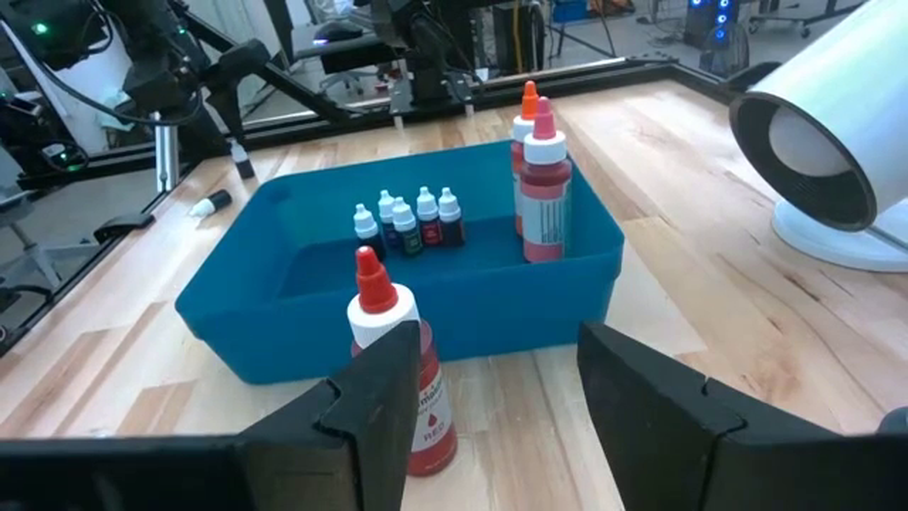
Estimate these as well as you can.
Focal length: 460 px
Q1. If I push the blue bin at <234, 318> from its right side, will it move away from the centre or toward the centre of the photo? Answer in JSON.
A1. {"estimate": "away from the centre"}

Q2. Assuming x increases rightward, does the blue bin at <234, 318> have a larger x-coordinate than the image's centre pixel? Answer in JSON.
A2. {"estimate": "no"}

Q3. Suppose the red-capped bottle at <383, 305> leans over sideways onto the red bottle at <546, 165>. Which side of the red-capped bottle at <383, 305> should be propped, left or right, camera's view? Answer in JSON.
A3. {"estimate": "right"}

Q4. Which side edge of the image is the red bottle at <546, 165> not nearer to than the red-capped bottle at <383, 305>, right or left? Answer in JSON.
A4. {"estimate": "left"}

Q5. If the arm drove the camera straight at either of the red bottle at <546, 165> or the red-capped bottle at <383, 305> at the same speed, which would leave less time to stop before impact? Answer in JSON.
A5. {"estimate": "the red-capped bottle"}

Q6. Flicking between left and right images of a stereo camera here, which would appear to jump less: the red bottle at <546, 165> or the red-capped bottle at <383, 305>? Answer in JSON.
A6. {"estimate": "the red bottle"}

